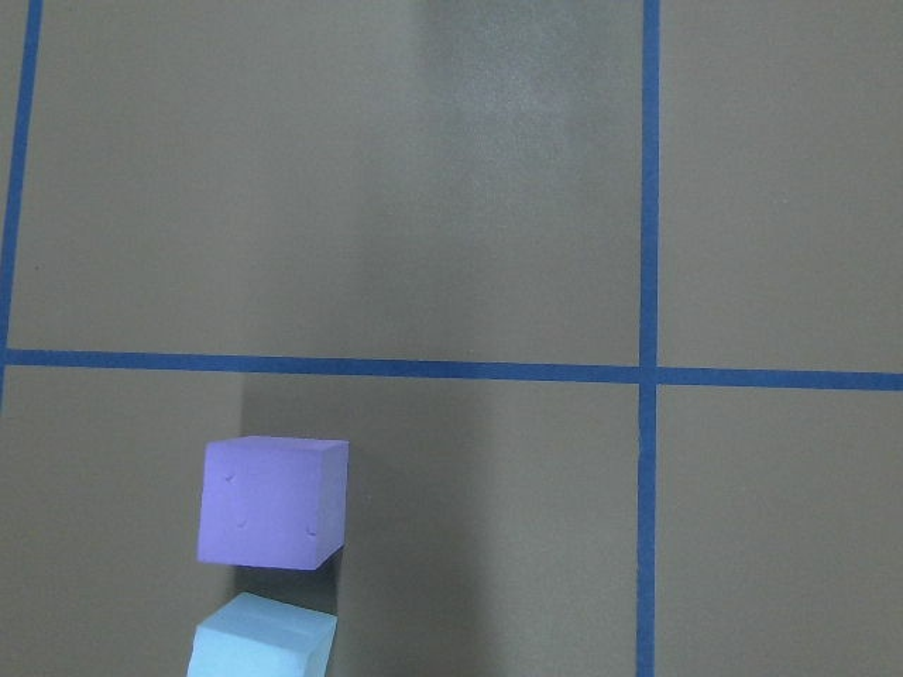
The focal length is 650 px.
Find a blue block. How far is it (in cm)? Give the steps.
Pixel: (256, 638)
Endpoints: (195, 634), (333, 634)
Apparent size = 333 - 195 = 138 px
Physical size ~ 7.4 cm
Distance from the camera = focal length * physical size / apparent size = 650 * 7.4 / 138 = 34.9 cm
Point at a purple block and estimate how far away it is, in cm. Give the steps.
Pixel: (274, 490)
Endpoints: (202, 498), (344, 506)
Apparent size = sqrt((344 - 202)**2 + (506 - 498)**2) = 142 px
Physical size ~ 7.7 cm
Distance from the camera = focal length * physical size / apparent size = 650 * 7.7 / 142 = 35.2 cm
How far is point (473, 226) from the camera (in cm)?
39.3
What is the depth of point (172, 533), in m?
0.391
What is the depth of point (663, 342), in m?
0.378
